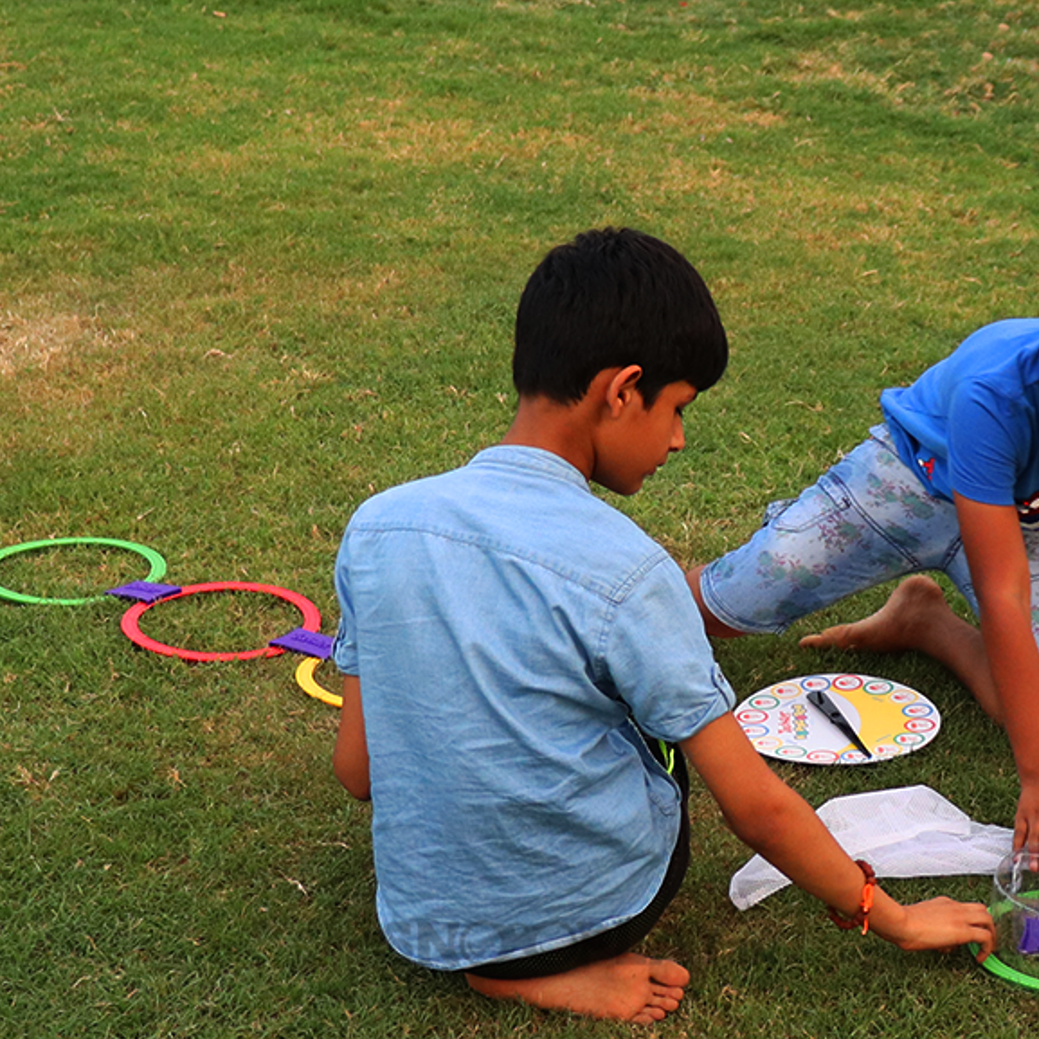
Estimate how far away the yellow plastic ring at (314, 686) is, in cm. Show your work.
Opposite edges: (304, 657), (333, 706)
Physical size ≈ 14.2 cm
Size in pixels = √((333 - 304)² + (706 - 657)²) = 57 px
Focal length ≈ 1840 px
Distance from the camera = focal length × physical size / size in pixels = 1840 × 14.2 / 57 = 458.4 cm
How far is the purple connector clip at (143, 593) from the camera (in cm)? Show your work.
Opposite edges: (109, 590), (181, 594)
Physical size ≈ 19.6 cm
Size in pixels = √((181 - 109)² + (594 - 590)²) = 72 px
Distance from the camera = focal length × physical size / size in pixels = 1840 × 19.6 / 72 = 500.9 cm
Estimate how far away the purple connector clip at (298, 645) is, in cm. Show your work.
Opposite edges: (271, 640), (332, 653)
Physical size ≈ 16.2 cm
Size in pixels = √((332 - 271)² + (653 - 640)²) = 62 px
Distance from the camera = focal length × physical size / size in pixels = 1840 × 16.2 / 62 = 480.8 cm
